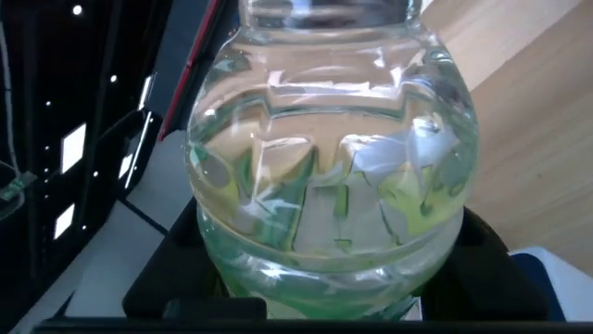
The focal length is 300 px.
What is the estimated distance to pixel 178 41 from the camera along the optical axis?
1875 millimetres

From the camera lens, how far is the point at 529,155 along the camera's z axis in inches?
11.59

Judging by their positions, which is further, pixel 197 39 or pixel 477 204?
pixel 197 39

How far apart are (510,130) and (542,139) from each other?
0.042 meters

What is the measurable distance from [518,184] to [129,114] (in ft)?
14.942

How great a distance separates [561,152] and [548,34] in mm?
177

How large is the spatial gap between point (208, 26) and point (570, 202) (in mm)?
1840

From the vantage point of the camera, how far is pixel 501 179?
1.008ft

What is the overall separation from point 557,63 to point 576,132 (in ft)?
0.338

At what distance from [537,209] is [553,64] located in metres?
0.176

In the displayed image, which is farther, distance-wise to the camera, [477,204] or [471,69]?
[471,69]

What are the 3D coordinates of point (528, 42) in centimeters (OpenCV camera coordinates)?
(28.5, -15.2, 36.8)

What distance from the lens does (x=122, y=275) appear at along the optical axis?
29.99 inches

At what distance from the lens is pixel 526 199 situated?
273mm

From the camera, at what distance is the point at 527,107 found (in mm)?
326

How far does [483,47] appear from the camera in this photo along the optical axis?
0.383 meters

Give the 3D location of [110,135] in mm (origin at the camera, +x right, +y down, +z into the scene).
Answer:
(-2398, -392, 3897)

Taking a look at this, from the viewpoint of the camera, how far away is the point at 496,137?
343mm

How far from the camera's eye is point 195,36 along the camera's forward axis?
1738 millimetres

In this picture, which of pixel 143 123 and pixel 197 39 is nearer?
pixel 197 39

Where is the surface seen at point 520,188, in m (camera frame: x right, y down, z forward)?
(0.211, 0.021, 0.283)

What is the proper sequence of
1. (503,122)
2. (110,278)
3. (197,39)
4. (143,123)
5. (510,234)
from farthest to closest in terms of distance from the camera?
(143,123) > (197,39) > (110,278) > (503,122) > (510,234)

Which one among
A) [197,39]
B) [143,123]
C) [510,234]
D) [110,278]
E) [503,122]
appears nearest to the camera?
[510,234]
